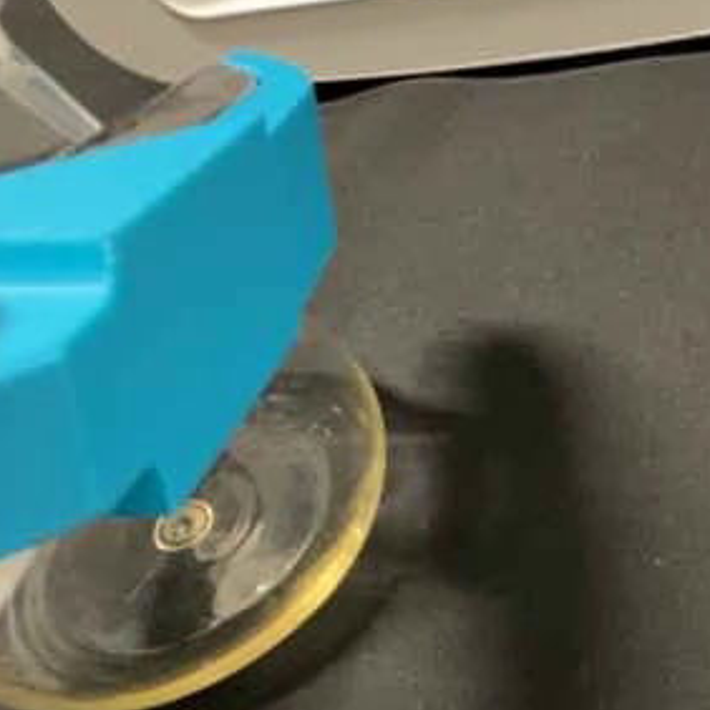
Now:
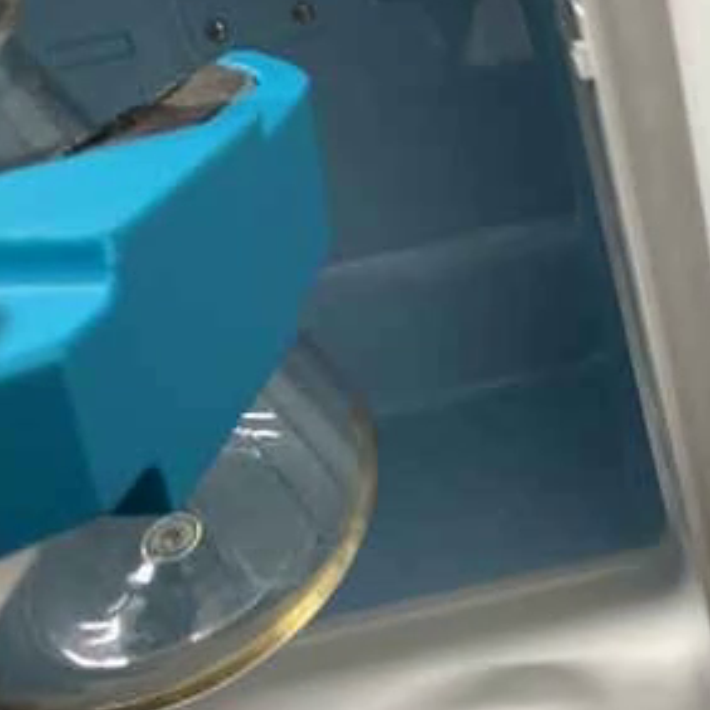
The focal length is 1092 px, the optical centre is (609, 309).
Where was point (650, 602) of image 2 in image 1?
out of view
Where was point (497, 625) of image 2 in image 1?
out of view
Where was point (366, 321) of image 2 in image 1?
out of view
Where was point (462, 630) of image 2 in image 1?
out of view
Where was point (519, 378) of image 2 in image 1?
out of view
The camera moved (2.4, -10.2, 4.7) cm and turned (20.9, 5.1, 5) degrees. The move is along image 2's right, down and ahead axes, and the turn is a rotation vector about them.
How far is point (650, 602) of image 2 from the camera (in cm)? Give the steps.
In image 1: out of view, so can't triangulate
Estimated depth ≈ 30.3 cm
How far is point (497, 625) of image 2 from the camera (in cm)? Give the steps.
In image 1: out of view, so can't triangulate
Estimated depth ≈ 30.9 cm
